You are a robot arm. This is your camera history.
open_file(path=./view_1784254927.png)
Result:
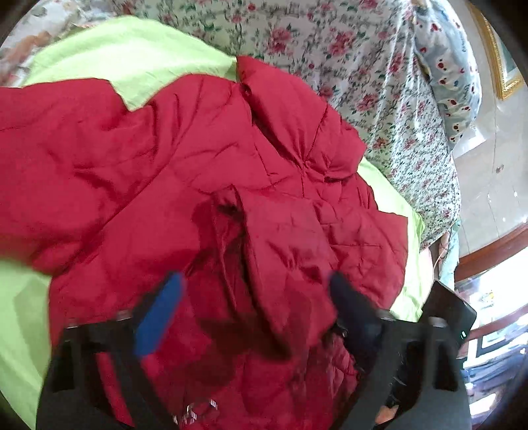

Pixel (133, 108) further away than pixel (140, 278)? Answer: Yes.
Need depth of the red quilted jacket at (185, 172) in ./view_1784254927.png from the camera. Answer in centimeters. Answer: Around 14.3 centimetres.
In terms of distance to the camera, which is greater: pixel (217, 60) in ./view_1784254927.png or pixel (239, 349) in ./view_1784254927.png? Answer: Pixel (217, 60) in ./view_1784254927.png.
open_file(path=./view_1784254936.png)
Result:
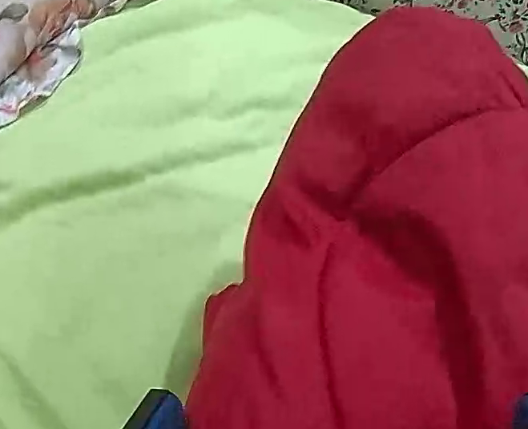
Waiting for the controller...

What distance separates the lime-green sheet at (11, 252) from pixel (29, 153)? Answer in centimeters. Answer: Around 8.3 centimetres.
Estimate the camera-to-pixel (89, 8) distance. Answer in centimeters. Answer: Around 40.6 centimetres.
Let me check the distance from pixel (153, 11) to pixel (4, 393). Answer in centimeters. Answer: Around 34.1 centimetres.
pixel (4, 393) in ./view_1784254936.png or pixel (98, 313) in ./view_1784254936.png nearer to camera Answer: Pixel (4, 393) in ./view_1784254936.png.
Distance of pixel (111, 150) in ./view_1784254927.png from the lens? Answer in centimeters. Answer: Around 10.9 centimetres.
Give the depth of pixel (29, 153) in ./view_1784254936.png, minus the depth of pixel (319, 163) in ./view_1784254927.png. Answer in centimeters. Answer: 4.7 centimetres.
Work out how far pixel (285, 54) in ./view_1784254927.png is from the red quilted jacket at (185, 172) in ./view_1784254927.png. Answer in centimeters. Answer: Around 28.3 centimetres.
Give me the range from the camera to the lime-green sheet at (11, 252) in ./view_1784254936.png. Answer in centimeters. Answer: Around 26.7 centimetres.
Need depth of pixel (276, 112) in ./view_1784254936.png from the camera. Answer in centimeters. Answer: Around 37.0 centimetres.
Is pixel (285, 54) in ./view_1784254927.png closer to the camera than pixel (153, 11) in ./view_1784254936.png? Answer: Yes.
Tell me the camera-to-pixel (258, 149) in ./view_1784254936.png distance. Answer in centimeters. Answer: Around 35.0 centimetres.
